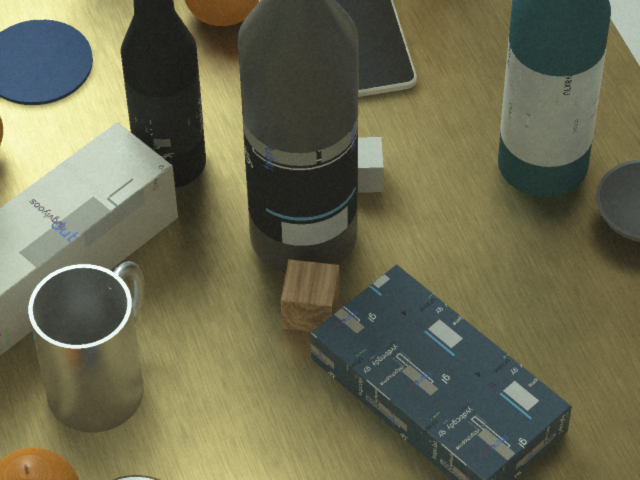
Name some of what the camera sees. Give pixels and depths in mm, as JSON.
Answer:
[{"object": "box", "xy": [439, 381], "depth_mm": 1573}, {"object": "mug", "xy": [97, 369], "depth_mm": 1527}]

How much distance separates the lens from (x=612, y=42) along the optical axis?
5.998ft

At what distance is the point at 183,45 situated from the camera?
63.88 inches

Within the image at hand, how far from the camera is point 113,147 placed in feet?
5.487

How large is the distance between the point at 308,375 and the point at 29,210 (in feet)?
0.832

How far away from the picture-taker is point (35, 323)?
4.970 feet

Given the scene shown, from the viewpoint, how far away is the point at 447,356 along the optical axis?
1587 mm

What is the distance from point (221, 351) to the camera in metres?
1.636

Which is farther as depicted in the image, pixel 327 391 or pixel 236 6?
pixel 236 6

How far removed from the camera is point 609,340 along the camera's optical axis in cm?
163.9

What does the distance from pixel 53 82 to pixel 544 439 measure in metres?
0.545

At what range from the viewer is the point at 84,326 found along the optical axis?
160.5 cm

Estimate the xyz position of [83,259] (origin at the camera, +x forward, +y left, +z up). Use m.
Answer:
(1.644, 0.186, -0.015)

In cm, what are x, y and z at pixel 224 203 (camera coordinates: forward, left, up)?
(172.5, 7.9, 3.0)

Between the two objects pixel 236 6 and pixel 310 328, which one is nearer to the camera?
pixel 310 328

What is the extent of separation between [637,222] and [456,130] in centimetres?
17.6

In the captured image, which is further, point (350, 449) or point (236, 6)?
point (236, 6)

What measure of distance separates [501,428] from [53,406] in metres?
0.340
